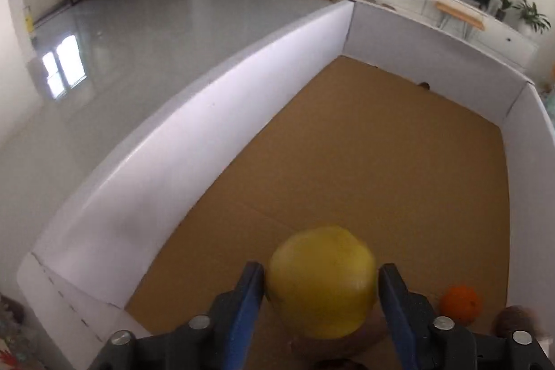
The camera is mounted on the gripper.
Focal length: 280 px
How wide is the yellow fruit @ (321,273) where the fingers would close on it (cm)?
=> 3.9 cm
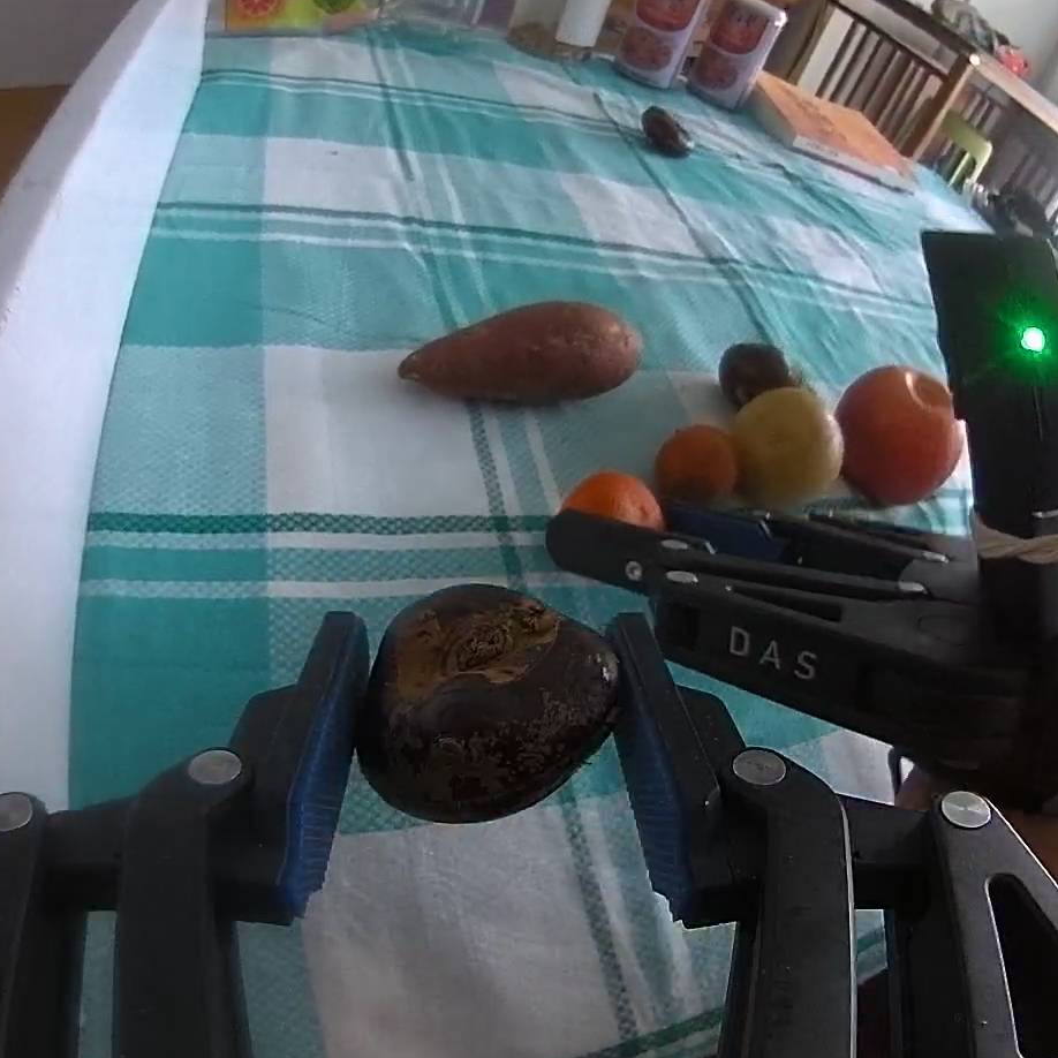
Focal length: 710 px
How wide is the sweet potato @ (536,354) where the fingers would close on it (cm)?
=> 3.5 cm
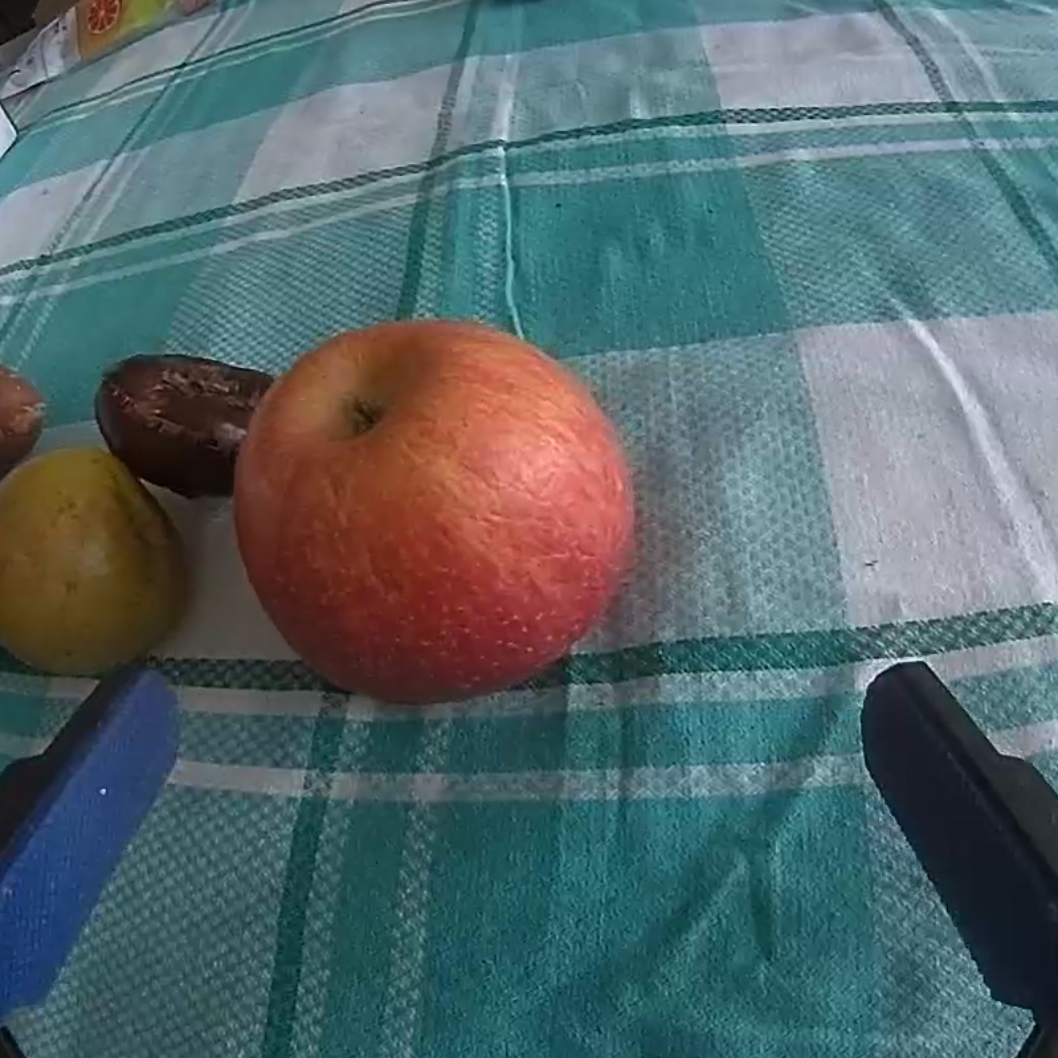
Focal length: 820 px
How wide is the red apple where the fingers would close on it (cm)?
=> 6.4 cm
